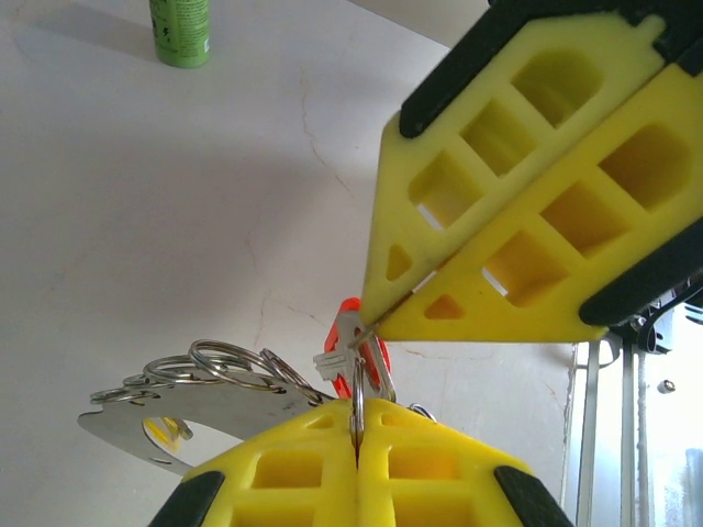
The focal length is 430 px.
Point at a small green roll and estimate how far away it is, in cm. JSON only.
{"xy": [182, 27], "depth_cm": 38.4}
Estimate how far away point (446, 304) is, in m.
0.076
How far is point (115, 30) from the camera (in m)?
0.423
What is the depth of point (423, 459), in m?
0.072
